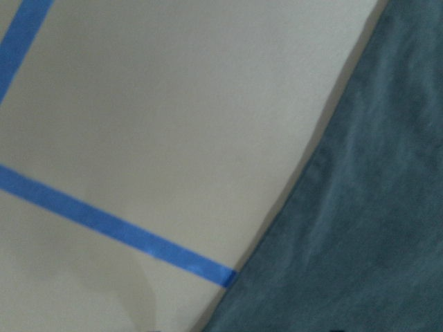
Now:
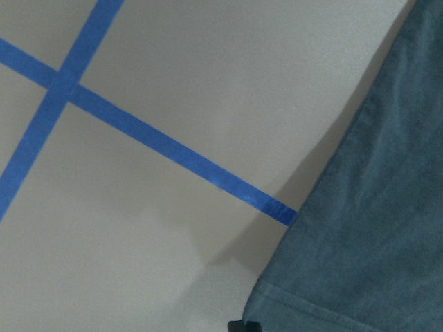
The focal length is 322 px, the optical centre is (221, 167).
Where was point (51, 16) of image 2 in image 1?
out of view
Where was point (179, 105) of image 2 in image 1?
[103, 172]
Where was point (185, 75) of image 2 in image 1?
[107, 138]
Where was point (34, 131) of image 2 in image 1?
out of view
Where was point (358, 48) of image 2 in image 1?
[308, 90]
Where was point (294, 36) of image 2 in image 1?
[231, 83]
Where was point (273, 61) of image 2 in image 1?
[210, 113]
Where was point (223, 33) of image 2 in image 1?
[147, 87]
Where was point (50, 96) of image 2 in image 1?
out of view
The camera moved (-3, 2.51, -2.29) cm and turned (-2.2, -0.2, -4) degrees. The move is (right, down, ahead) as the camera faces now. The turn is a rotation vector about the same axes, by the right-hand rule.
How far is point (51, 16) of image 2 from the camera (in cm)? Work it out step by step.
Match in image 1: out of view, so can't triangulate
Estimated depth ≈ 15.0 cm
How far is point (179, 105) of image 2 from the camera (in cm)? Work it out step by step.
Match in image 1: (103, 172)
Lens distortion: small
Corrected for the turn = (103, 172) rotated by (2.2, 0.2, 4) degrees = (105, 151)
Shift in x = 105 - 179 = -74 px
Pixels from centre = 105 - 221 = -116 px
Depth = (focal length · move right - pixels from centre · move ahead) / shift = (322 · (-3) - (-116) · (-2.29)) / (-74) = (-966 - 265.64) / (-74) = -1231.64 / (-74) = 16.6 cm
